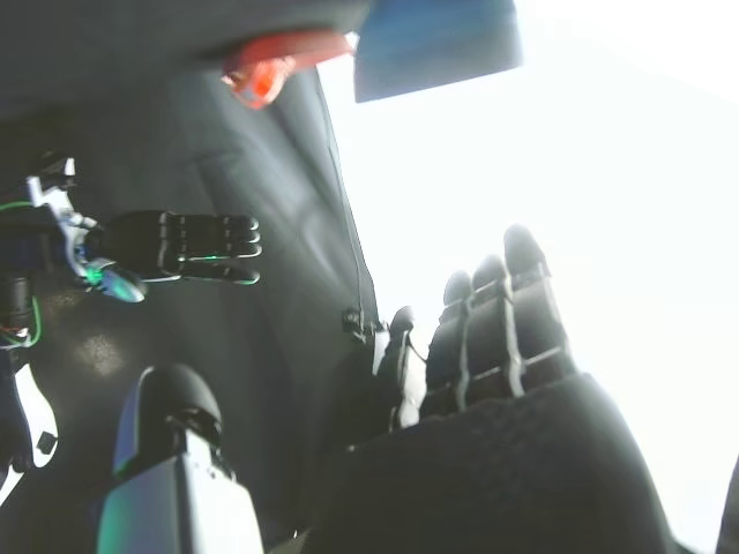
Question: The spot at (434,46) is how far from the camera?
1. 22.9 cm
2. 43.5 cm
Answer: 1

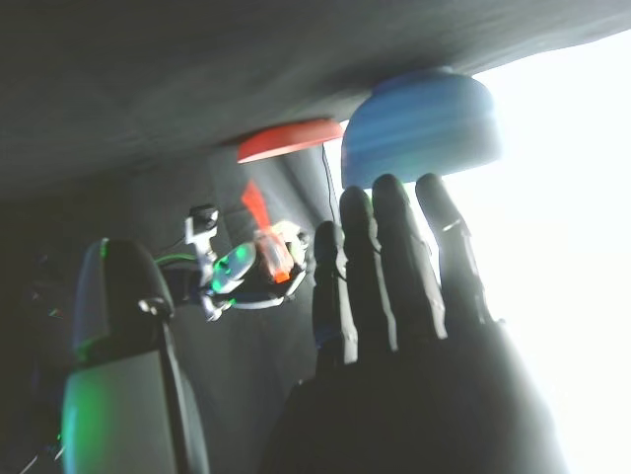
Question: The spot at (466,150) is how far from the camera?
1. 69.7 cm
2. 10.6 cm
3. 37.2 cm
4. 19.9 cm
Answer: 4

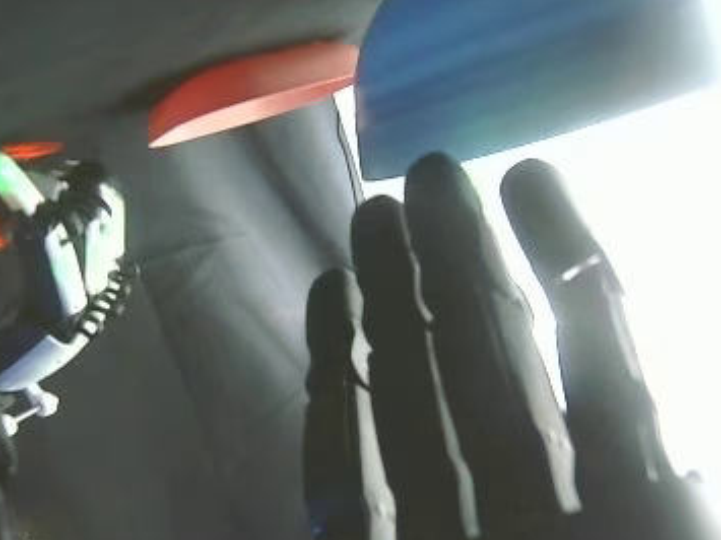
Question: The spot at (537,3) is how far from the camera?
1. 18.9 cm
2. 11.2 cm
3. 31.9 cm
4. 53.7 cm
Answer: 1

